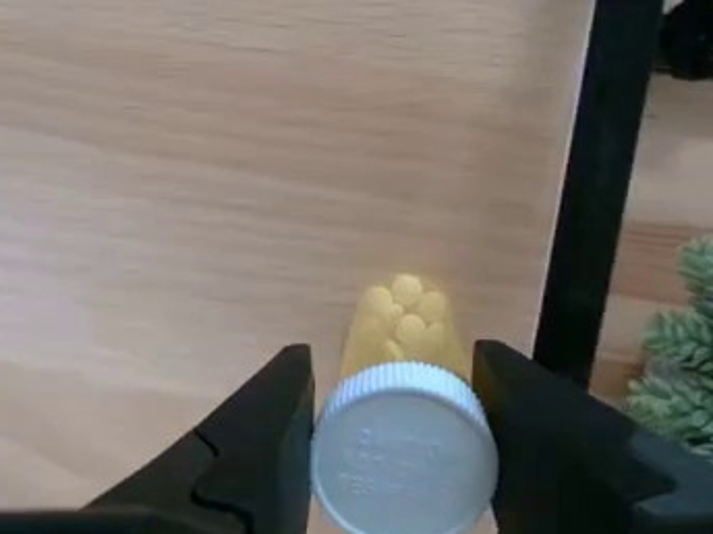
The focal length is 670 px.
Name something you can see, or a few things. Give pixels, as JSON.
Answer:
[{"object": "yellow medicine bottle", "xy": [401, 328]}]

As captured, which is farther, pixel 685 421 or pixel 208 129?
pixel 685 421

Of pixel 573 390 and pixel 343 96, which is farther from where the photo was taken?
pixel 343 96

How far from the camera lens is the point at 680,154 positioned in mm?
286

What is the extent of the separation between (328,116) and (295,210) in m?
0.02

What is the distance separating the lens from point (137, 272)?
158mm

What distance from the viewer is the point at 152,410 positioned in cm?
16.2

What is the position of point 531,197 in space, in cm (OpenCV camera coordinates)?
(3.9, -1.6, 15.0)

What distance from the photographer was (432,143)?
150mm

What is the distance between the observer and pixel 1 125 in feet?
0.51

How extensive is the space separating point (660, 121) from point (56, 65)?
23.8cm

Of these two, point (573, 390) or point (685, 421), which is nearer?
point (573, 390)

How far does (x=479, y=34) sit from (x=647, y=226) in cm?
17.8

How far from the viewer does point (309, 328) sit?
15.7cm

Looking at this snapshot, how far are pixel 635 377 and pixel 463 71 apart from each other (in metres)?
0.21

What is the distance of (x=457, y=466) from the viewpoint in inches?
3.53

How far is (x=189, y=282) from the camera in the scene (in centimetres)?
15.7

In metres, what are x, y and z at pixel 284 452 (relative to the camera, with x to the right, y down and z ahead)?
(-0.008, 0.020, 0.074)
